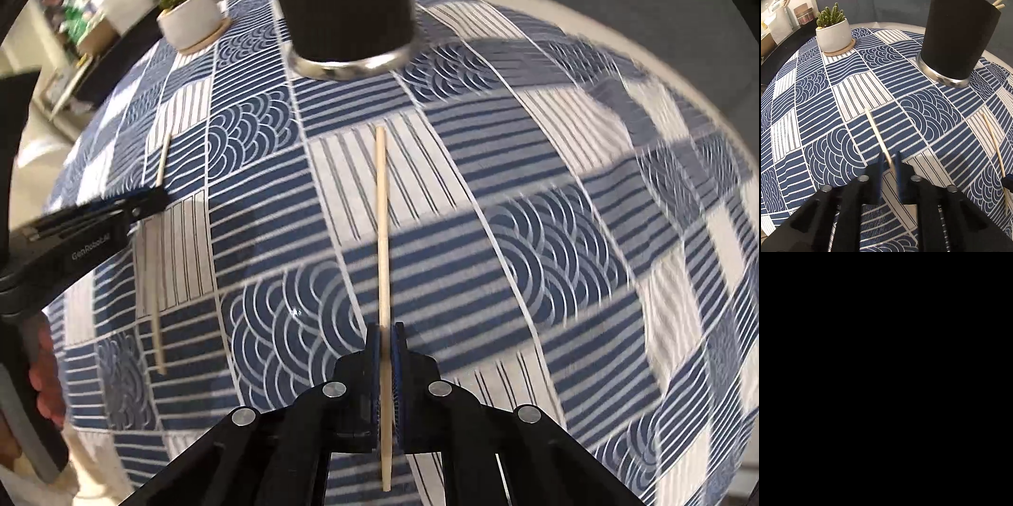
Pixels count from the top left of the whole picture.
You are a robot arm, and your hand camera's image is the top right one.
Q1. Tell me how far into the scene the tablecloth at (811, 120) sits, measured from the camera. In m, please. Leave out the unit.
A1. 0.147

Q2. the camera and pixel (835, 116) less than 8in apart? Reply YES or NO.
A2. YES

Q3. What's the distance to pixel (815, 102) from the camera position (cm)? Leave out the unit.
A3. 16.0

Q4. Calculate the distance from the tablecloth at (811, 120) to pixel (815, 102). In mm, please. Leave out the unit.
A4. 32

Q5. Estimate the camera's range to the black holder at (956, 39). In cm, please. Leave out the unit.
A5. 10.5

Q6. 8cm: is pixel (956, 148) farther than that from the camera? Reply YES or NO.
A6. YES

